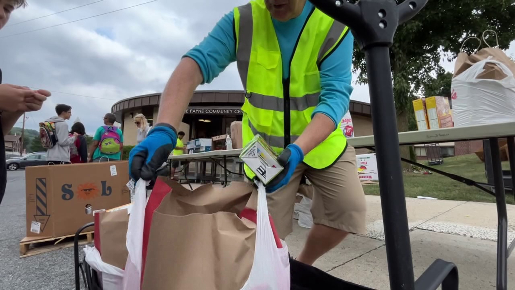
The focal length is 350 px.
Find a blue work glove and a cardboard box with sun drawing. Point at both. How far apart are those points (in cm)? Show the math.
Blue work glove: at (152, 152), depth: about 102.9 cm
Cardboard box with sun drawing: at (71, 195), depth: about 316.1 cm
Difference in the image plane: about 145.5 cm
Depth difference = 316.1 - 102.9 = 213.2 cm
Total distance = sqrt(difference in the image plane^2 + depth difference^2) = sqrt(145.5^2 + 213.2^2) = 258.1 cm
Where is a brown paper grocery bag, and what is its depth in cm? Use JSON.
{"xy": [201, 239], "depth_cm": 81.7}
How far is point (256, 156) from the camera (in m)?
0.966
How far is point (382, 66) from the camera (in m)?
0.719
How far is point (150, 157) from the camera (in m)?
1.023
